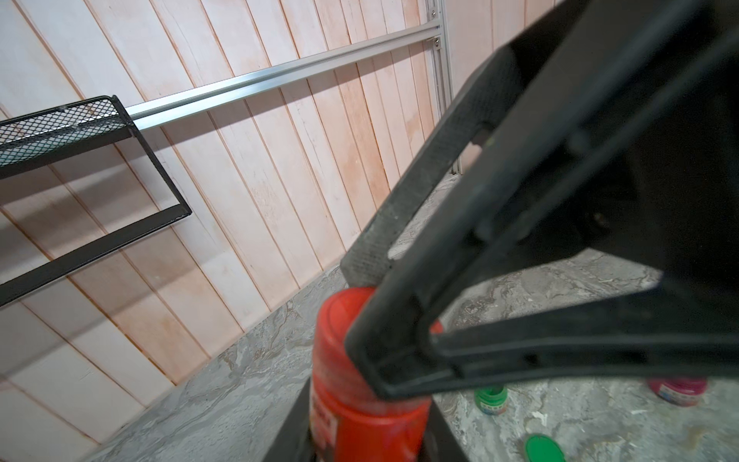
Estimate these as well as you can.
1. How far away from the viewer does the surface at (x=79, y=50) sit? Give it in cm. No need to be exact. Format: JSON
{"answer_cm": 33}
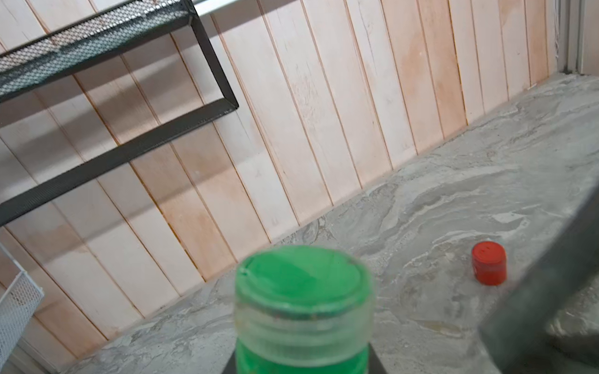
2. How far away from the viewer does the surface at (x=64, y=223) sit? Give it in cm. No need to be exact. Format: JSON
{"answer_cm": 46}
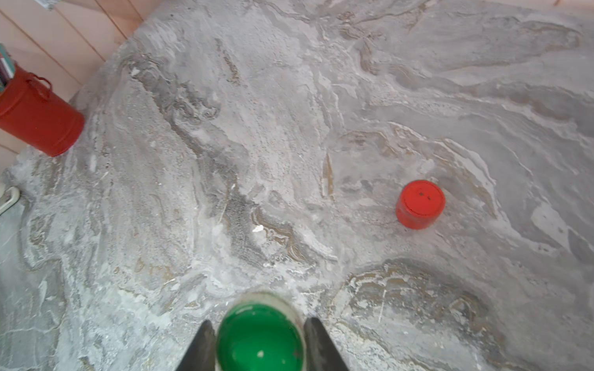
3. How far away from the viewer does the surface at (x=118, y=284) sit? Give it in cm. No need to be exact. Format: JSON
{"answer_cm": 30}
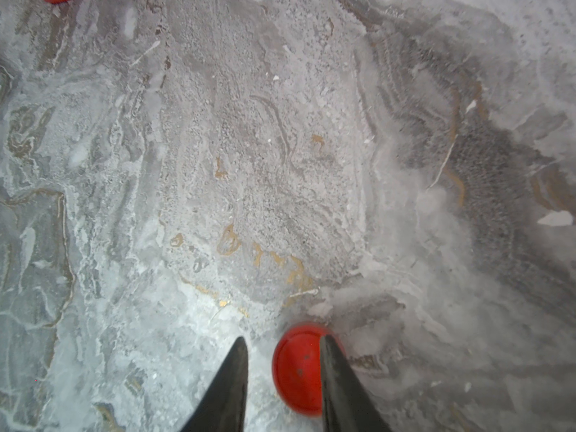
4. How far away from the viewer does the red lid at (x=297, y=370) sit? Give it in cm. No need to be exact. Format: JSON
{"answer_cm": 11}
